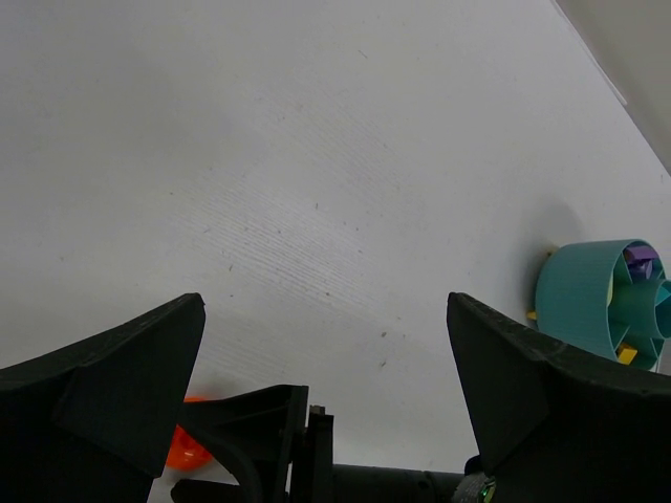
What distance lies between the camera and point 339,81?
352 millimetres

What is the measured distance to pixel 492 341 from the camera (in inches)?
4.19

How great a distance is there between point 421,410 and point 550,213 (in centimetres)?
30.5

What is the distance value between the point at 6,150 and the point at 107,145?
5.1 centimetres

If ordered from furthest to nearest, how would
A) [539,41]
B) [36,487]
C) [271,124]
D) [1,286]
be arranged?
[539,41] > [271,124] > [1,286] > [36,487]

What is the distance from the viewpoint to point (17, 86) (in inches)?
9.24

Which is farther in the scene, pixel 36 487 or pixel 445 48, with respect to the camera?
pixel 445 48

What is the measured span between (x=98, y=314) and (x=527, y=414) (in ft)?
0.831

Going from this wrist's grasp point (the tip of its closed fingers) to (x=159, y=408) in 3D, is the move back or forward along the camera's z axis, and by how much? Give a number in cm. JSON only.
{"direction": "back", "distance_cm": 3.4}

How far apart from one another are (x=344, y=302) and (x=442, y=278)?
0.393 ft

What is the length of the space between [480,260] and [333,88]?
23.7 cm

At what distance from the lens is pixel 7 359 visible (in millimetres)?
230

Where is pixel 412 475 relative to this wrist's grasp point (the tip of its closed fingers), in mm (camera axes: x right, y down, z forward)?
(47, 105, 77)

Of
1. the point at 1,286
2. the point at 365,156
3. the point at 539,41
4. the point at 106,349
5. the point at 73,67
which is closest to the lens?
the point at 106,349

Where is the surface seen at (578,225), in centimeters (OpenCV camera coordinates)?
(32.6, -4.3, 55.3)

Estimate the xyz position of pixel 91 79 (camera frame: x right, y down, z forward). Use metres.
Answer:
(-0.155, -0.112, 0.254)

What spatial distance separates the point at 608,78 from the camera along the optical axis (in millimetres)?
613

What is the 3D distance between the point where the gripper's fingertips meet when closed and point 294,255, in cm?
18.0

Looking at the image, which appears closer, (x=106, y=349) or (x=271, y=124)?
(x=106, y=349)

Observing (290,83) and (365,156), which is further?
(365,156)

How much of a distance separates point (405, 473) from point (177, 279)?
188mm

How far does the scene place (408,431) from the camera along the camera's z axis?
386mm

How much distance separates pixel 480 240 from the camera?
0.445 m

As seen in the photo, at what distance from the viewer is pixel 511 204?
475 millimetres

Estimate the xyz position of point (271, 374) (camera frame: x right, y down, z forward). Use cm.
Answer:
(-5.2, 9.0, 31.4)

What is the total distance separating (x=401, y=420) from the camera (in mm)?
382

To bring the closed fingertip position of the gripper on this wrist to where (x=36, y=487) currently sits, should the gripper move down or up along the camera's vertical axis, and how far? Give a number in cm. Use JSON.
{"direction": "down", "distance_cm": 2.5}
